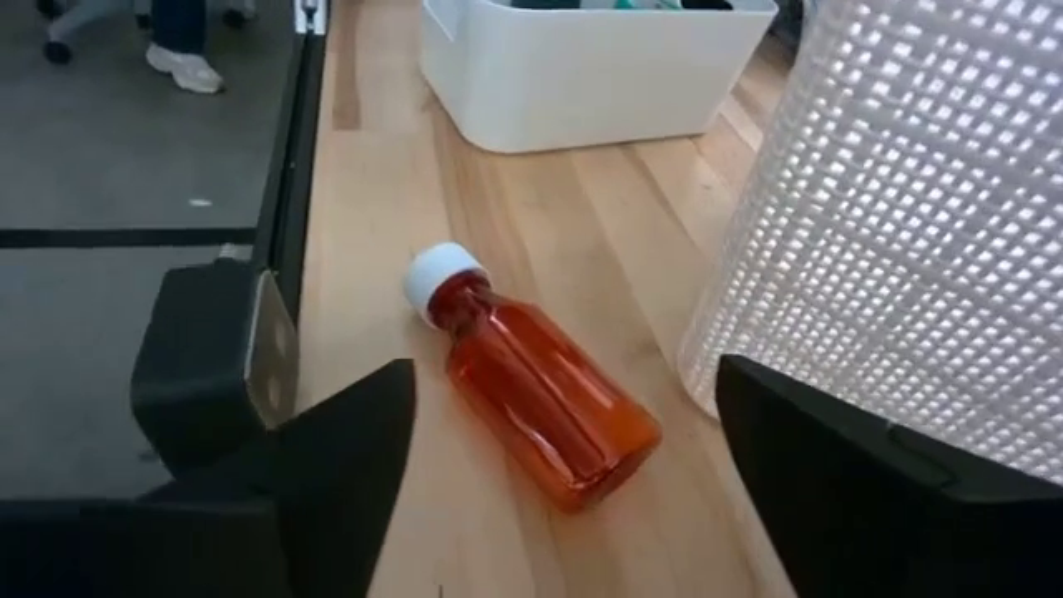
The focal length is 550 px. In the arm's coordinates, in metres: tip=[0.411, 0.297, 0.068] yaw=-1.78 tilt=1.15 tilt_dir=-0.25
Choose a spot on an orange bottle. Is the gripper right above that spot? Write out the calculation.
Orange bottle: at (570, 424)
Going straight down, the gripper lands at: (540, 540)
Error right in the picture: about 0.007 m
Error up in the picture: about 0.025 m
Picture right, in the arm's axes = (cos(yaw), sin(yaw)) = (cos(-1.78), sin(-1.78)) = (-0.208, -0.978)
Picture up, in the arm's axes = (-sin(yaw), cos(yaw)) = (0.978, -0.208)
Move = error right * picture right + error up * picture up = 0.007 * (-0.208, -0.978) + 0.025 * (0.978, -0.208) = (0.023, -0.012) m
New position = tip + move = (0.411, 0.297) + (0.023, -0.012) = (0.434, 0.285) m
Length of the move = sqrt(0.023^2 + (-0.012)^2) = 0.026 m
Lined up (within 0.02 m)? 0.026 >= 0.02, so no
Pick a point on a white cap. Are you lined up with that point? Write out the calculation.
White cap: at (444, 259)
Going straight down, the gripper lands at: (540, 540)
Error right in the picture: about -0.037 m
Error up in the picture: about 0.088 m
Picture right, in the arm's axes = (cos(yaw), sin(yaw)) = (cos(-1.78), sin(-1.78)) = (-0.208, -0.978)
Picture up, in the arm's axes = (-sin(yaw), cos(yaw)) = (0.978, -0.208)
Move = error right * picture right + error up * picture up = -0.037 * (-0.208, -0.978) + 0.088 * (0.978, -0.208) = (0.094, 0.018) m
New position = tip + move = (0.411, 0.297) + (0.094, 0.018) = (0.505, 0.315) m
Length of the move = sqrt(0.094^2 + 0.018^2) = 0.096 m
Lined up (within 0.02 m)? 0.096 >= 0.02, so no
